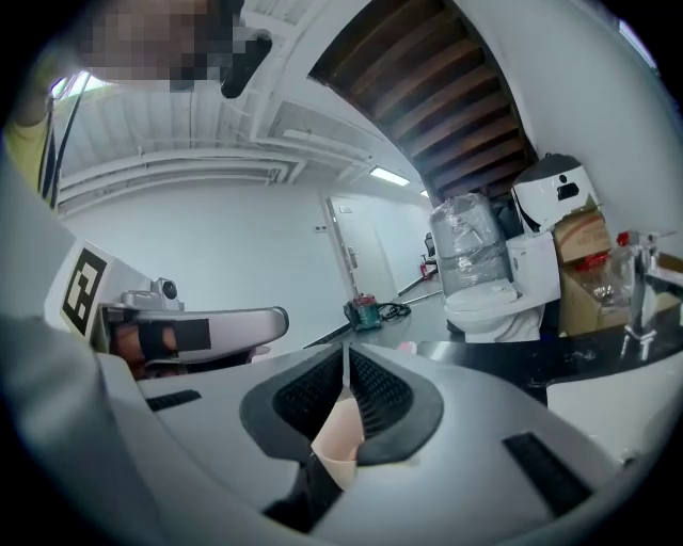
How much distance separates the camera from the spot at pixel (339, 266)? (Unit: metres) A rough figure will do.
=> 2.38 m
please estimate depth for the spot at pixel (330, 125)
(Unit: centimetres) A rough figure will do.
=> 162 cm
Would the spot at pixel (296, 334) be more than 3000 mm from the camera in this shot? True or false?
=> false
